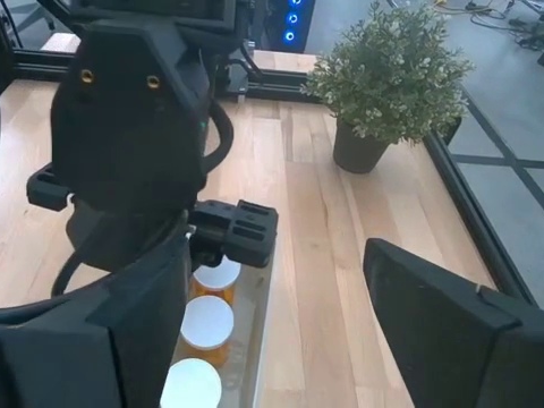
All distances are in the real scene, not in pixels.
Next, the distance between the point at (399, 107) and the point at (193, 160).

About 0.325 m

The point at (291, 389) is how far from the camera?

About 0.331 m

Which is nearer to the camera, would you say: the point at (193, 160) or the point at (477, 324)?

The point at (477, 324)

